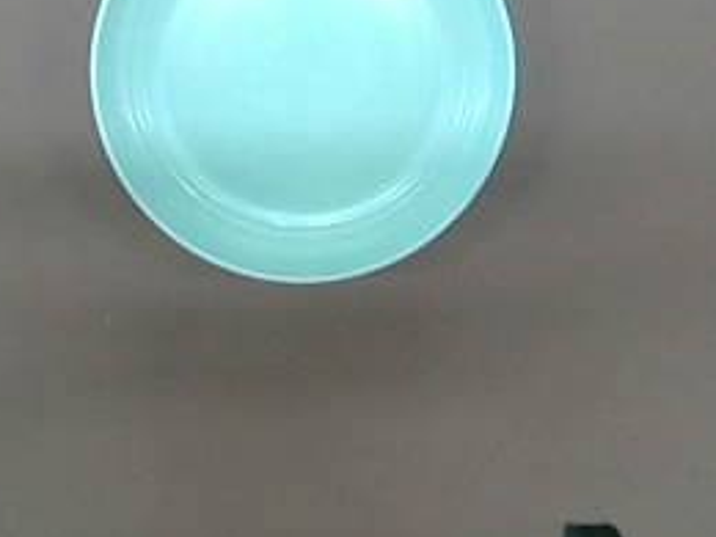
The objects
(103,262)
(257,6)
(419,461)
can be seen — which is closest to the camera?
(257,6)

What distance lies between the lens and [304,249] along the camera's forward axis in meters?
0.520

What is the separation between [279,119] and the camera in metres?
0.512

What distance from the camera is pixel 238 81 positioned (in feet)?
1.659

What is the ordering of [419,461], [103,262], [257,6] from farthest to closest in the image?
[419,461]
[103,262]
[257,6]

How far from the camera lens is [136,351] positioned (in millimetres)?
546

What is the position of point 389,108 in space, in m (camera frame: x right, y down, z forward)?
(0.015, -0.078, 0.514)

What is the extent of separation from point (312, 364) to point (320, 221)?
0.078 metres

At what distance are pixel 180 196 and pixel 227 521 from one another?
7.02 inches

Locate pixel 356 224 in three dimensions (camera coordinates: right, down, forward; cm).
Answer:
(-0.1, -2.2, 52.3)

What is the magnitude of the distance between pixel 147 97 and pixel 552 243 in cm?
21.3

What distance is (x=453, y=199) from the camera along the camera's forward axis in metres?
0.512

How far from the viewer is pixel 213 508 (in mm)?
571

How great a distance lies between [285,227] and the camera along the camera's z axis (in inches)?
20.57

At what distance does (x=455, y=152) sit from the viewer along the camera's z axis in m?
0.513

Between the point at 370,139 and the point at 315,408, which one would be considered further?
the point at 315,408

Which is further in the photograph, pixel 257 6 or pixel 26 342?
pixel 26 342

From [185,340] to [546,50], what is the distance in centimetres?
23.1

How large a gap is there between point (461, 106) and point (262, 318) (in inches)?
5.75

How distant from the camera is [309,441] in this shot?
56.4cm

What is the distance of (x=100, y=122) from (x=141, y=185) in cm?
3.6

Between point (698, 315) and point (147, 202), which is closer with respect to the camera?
point (147, 202)

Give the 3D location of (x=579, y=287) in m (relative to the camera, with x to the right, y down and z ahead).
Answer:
(0.112, 0.008, 0.550)
